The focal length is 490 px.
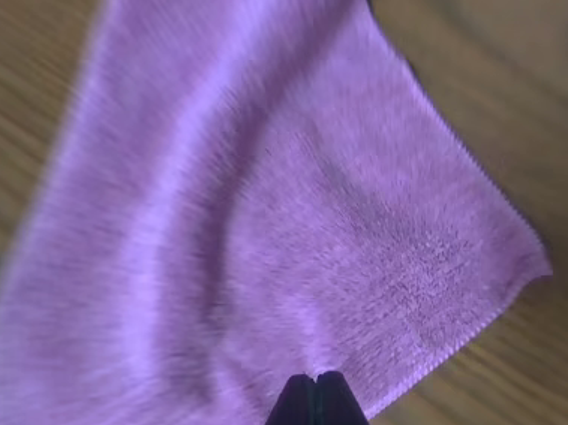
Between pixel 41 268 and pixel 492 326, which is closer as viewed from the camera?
pixel 492 326

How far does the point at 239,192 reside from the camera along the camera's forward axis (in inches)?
9.40

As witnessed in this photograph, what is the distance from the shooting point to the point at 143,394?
0.225 metres

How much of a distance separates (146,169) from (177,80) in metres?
0.049

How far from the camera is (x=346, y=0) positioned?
24.9 cm

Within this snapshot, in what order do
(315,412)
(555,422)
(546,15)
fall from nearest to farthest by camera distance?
(315,412)
(555,422)
(546,15)

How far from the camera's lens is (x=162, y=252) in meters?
0.238

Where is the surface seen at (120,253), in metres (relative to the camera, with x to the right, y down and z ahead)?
(-0.080, 0.020, 0.241)

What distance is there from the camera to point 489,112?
227 millimetres

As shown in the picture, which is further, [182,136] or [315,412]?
[182,136]

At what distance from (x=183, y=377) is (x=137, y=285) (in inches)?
1.95

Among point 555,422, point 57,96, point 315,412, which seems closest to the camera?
point 315,412

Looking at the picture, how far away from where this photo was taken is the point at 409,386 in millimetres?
207

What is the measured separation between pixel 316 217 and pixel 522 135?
0.339 ft

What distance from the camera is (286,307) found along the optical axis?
223mm

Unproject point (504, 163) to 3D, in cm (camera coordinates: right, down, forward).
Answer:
(10.2, -2.3, 22.1)

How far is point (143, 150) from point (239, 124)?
0.051 meters

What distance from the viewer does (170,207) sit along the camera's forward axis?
24.2 centimetres

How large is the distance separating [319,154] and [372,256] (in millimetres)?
55

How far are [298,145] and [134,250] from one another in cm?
9.5

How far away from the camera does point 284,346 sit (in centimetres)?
21.9

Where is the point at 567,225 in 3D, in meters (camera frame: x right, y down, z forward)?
(0.127, 0.006, 0.211)

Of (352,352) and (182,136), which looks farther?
(182,136)
